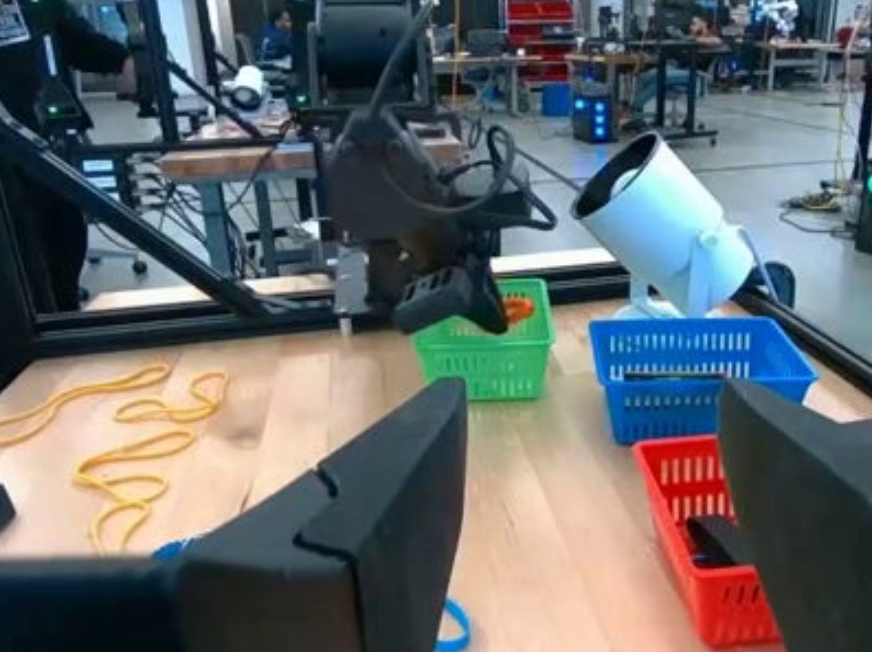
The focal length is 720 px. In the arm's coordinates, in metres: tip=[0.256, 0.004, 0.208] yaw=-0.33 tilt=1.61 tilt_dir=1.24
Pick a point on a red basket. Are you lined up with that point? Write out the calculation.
Red basket: pixel (682, 468)
Going straight down, the gripper lands: below the picture
Error right in the picture ≈ 0.070 m
Error up in the picture ≈ 0.267 m
Picture right, in the arm's axes = (cos(yaw), sin(yaw)) = (cos(-0.33), sin(-0.33)) = (0.946, -0.324)
Picture up, in the arm's axes = (-sin(yaw), cos(yaw)) = (0.324, 0.946)
Move = error right · picture right + error up · picture up = 0.070 · (0.946, -0.324) + 0.267 · (0.324, 0.946) = (0.153, 0.230) m
Target = tip + move = (0.256, 0.004) + (0.153, 0.230) = (0.409, 0.234) m
Distance to move = √(0.153² + 0.230²) = 0.276 m
Lined up (within 0.02 m)? 0.276 ≥ 0.02, so no
